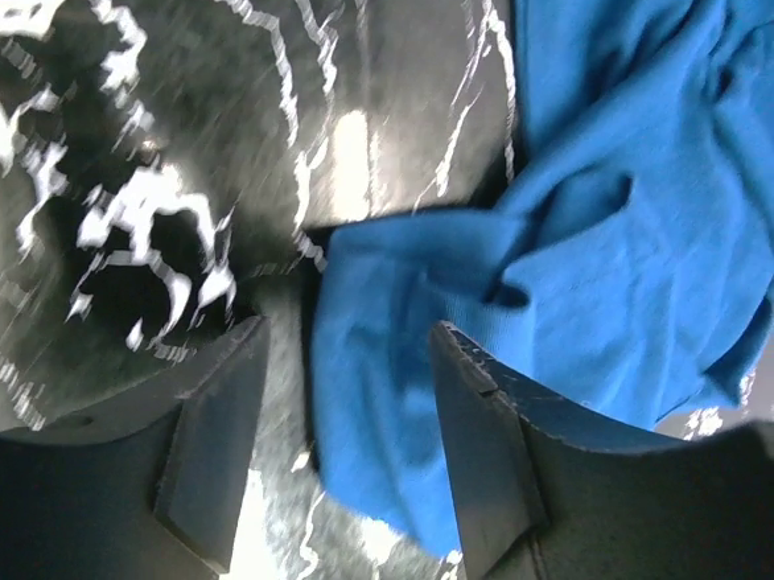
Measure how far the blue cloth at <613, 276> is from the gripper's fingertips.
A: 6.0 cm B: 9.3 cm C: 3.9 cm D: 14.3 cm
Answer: B
